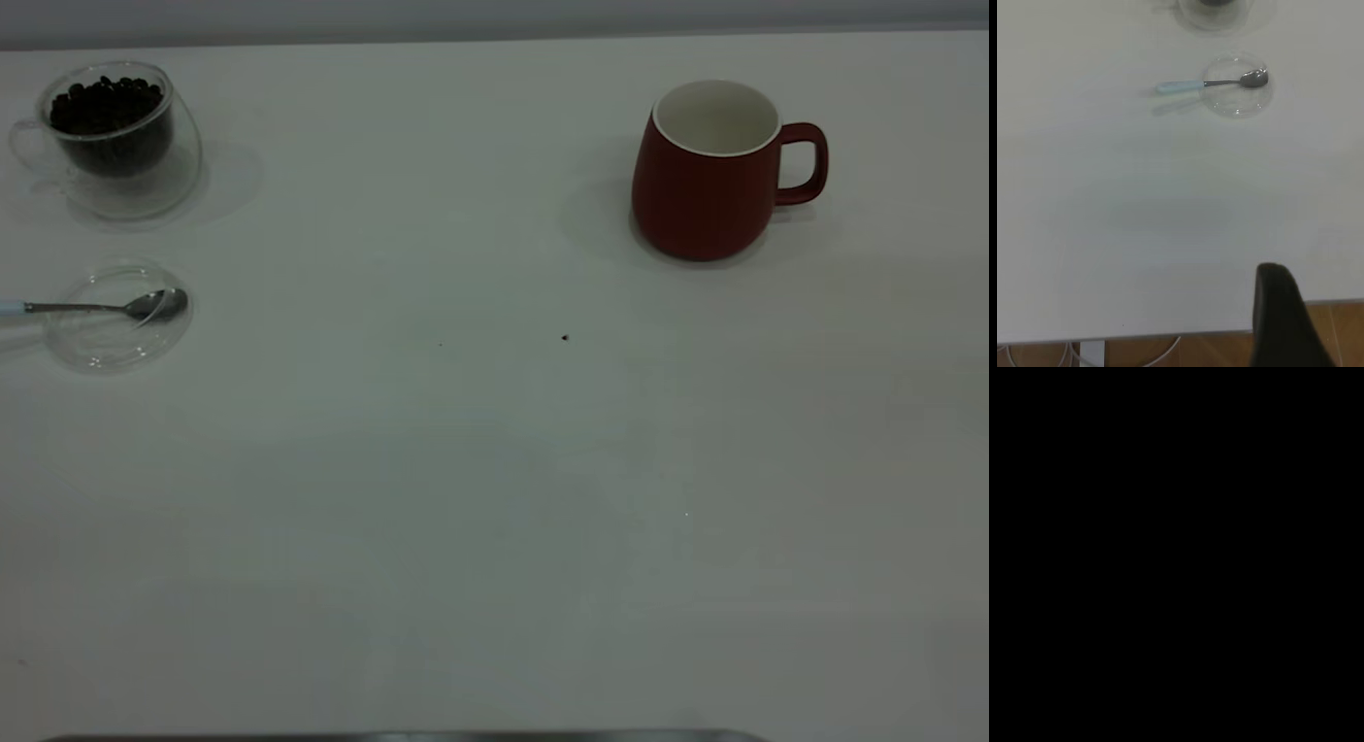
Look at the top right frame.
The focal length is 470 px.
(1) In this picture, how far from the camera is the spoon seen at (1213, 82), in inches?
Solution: 22.2
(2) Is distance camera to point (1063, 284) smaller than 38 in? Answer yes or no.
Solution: yes
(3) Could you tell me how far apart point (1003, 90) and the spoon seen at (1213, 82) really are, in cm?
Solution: 25.0
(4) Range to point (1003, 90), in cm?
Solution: 55.9
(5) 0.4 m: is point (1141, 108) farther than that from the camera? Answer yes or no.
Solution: yes
